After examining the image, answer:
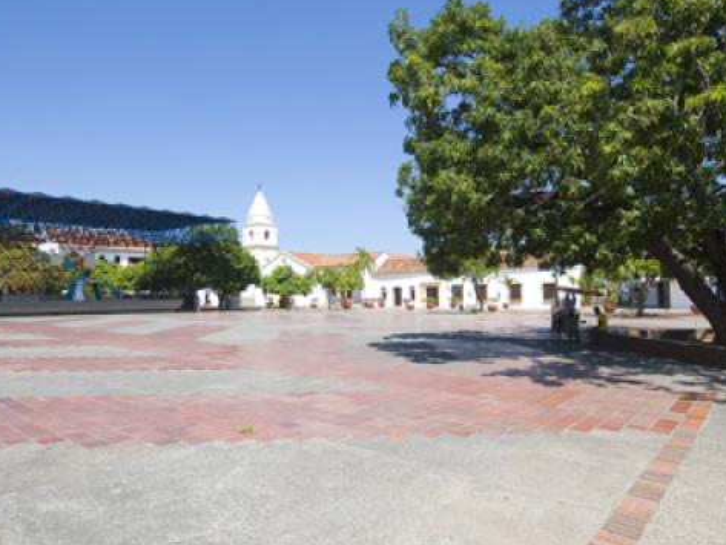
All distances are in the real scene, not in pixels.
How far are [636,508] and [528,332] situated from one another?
59.4 ft

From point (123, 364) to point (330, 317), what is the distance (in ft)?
72.5

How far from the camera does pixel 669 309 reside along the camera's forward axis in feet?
135

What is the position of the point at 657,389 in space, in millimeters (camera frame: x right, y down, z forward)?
(4802, 1890, 8813)

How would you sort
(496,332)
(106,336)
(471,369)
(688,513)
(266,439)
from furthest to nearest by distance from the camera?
(496,332) → (106,336) → (471,369) → (266,439) → (688,513)

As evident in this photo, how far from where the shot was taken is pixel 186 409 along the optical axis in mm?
7134

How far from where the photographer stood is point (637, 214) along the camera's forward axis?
1032 centimetres

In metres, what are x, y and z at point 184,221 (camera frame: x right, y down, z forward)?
(-11.59, -3.34, 36.28)

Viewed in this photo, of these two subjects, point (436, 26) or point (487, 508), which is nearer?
point (487, 508)

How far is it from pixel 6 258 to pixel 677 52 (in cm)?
4147

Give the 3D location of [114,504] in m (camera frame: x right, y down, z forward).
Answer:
(-1.76, 1.65, 3.98)

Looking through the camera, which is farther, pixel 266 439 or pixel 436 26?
pixel 436 26

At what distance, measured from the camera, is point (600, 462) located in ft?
16.3

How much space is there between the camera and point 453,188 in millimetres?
10016

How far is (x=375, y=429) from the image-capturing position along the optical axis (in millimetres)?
6156

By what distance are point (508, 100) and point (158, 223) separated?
29.9 metres

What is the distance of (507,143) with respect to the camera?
31.9ft

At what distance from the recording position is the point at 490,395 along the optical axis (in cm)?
819

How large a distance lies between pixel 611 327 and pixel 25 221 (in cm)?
3198

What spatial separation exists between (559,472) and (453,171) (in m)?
6.80

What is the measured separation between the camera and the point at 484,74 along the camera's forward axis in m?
11.0

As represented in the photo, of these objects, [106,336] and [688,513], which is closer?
[688,513]

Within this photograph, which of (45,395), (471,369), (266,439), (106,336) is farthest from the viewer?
(106,336)
